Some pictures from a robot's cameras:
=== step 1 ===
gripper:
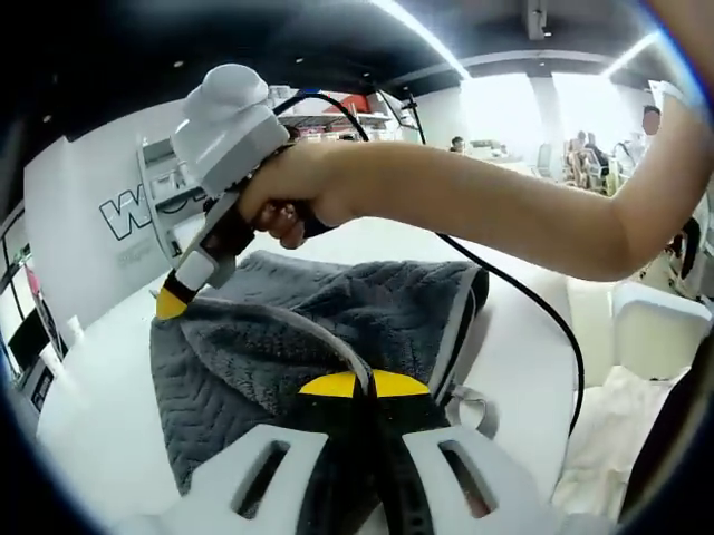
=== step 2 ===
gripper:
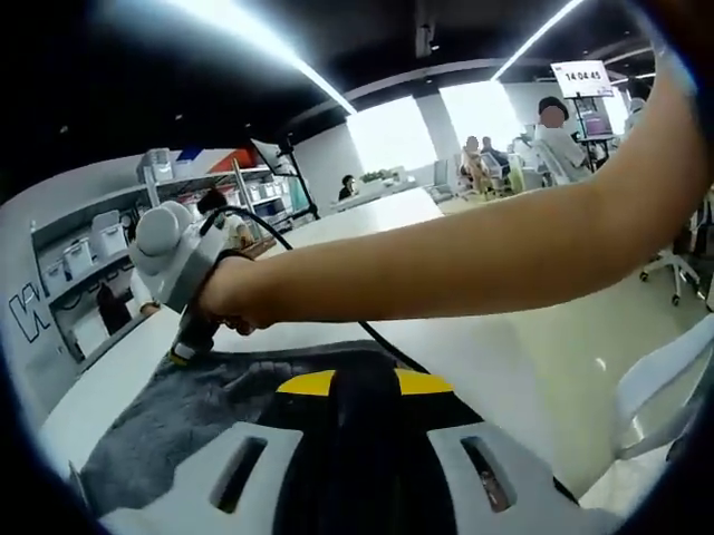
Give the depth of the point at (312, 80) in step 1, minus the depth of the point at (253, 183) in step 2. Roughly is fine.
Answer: -0.9 m
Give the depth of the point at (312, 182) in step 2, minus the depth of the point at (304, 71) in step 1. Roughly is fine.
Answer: 2.6 m
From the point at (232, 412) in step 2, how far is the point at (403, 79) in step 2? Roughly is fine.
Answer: 5.5 m
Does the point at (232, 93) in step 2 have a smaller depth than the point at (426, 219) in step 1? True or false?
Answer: false
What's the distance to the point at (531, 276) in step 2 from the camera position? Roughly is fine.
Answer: 0.1 m
